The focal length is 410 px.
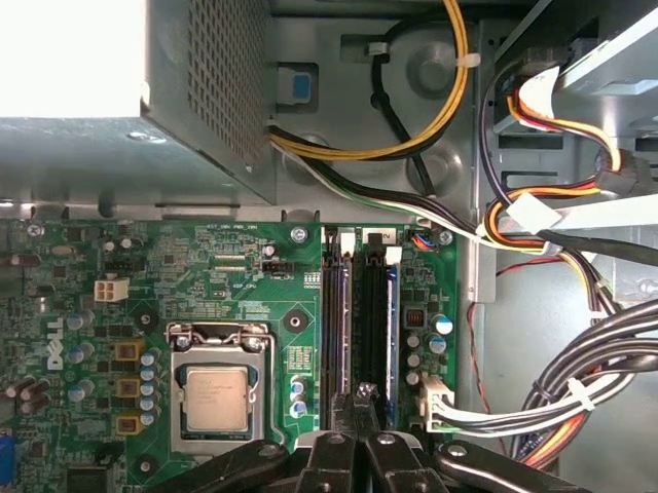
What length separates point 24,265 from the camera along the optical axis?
0.20m

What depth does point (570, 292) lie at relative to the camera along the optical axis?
217 mm

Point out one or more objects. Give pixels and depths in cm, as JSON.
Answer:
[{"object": "square processor socket", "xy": [217, 394], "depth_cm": 19.8}, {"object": "power supply", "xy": [207, 83], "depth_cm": 9.2}, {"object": "motherboard", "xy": [227, 278], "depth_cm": 20.3}]

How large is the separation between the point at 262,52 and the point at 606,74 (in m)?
0.13

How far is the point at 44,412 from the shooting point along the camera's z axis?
20.4cm

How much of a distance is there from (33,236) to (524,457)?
0.24 m

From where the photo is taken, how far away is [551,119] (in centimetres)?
14.0

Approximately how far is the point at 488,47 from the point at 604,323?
142 mm

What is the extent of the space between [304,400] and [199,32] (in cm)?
16.8

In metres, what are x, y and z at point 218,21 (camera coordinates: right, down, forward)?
(-0.027, -0.058, 0.101)

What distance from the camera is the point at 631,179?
0.408ft

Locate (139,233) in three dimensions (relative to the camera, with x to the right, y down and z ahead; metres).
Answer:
(-0.094, -0.009, 0.202)

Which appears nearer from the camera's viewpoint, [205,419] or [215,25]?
[215,25]

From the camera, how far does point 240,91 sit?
0.13 m

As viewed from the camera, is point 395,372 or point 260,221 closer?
point 395,372

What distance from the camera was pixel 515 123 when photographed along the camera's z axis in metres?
0.18

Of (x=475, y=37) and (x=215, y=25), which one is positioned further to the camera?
(x=475, y=37)

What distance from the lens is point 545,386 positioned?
6.30 inches
